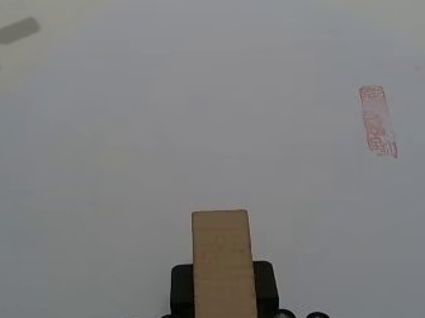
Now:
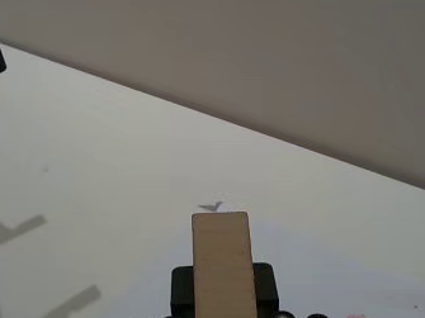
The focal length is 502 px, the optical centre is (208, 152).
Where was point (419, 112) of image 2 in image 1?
out of view
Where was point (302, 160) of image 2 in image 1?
out of view
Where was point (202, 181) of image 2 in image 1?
out of view
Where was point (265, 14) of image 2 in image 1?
out of view
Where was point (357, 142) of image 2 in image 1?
out of view
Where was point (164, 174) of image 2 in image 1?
out of view
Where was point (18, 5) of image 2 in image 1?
out of view
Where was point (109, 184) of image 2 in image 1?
out of view
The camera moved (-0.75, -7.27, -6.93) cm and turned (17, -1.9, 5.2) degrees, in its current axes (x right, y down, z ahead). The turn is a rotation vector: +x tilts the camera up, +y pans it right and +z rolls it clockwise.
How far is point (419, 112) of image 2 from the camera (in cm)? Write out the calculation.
Match in image 1: out of view, so can't triangulate
Estimated depth ≈ 36.8 cm
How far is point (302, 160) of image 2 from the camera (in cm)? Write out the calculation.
Match in image 1: out of view, so can't triangulate
Estimated depth ≈ 42.4 cm
